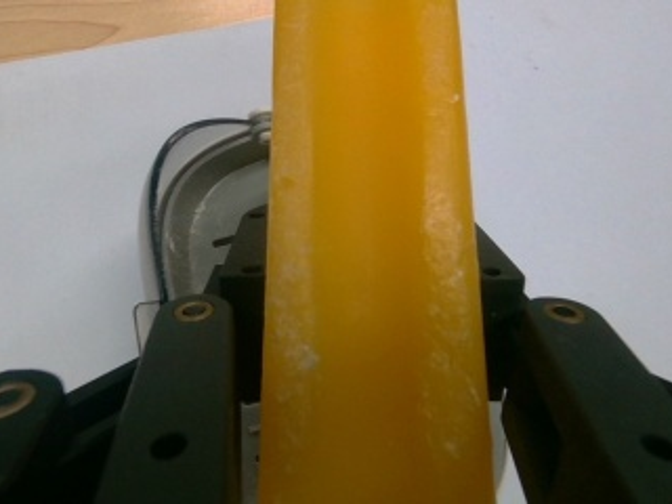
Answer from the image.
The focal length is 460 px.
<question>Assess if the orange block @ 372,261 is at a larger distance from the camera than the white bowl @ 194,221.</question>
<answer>no</answer>
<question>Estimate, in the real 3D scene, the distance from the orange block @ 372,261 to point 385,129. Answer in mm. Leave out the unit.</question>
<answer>23</answer>
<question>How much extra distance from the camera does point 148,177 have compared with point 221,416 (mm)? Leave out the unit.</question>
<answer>113</answer>
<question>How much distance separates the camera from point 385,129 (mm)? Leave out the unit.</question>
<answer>79</answer>
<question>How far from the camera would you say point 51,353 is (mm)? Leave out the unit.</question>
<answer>148</answer>
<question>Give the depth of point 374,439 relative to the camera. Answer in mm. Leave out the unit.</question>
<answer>68</answer>
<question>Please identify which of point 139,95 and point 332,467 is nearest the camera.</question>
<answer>point 332,467</answer>
